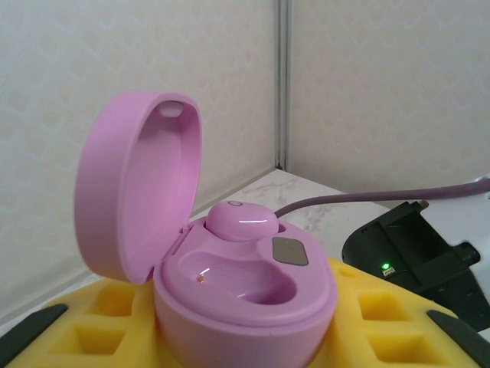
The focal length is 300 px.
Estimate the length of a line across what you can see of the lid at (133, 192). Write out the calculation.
Actual size ≈ 3.6 cm
Endpoints: (118, 279), (152, 92)
Apparent size = √((152 - 118)² + (279 - 92)²) = 190 px
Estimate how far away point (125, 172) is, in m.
0.046
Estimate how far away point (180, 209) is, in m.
0.095
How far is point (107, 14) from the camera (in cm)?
48.7
